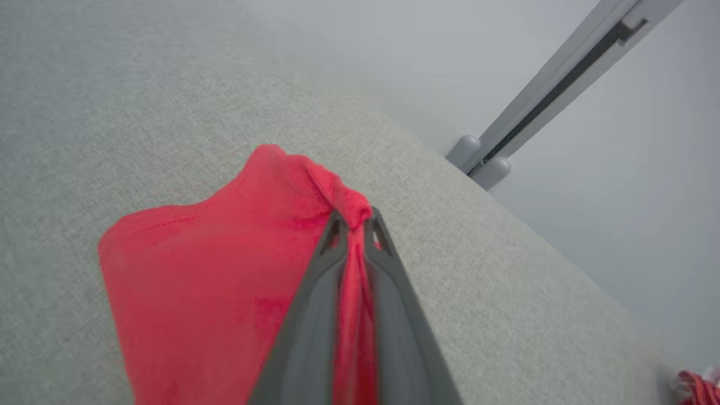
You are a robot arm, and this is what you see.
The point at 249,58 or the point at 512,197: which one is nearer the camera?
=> the point at 249,58
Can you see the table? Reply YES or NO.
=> YES
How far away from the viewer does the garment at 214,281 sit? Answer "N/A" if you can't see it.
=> around 14.5 centimetres
